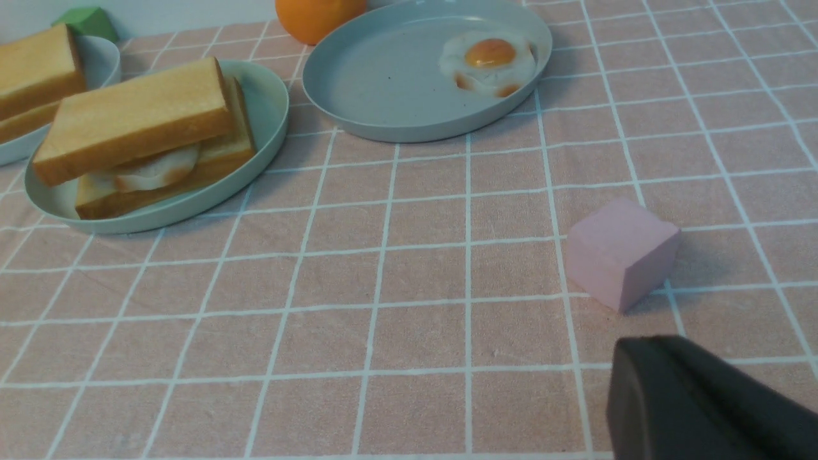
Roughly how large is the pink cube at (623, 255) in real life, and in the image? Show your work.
Actual size: about 5.0 cm
Edges: (573, 226), (664, 279)
Apparent size = sqrt((664 - 573)^2 + (279 - 226)^2) = 105 px
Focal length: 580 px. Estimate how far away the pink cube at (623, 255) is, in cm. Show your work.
Depth = focal length * actual size / apparent size = 580 * 5.0 / 105 = 27.6 cm
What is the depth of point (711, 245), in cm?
29.1
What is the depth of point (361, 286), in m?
0.308
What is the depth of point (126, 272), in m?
0.343
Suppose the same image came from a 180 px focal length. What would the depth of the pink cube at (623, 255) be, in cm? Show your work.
Depth = focal length * actual size / apparent size = 180 * 5.0 / 105 = 8.6 cm
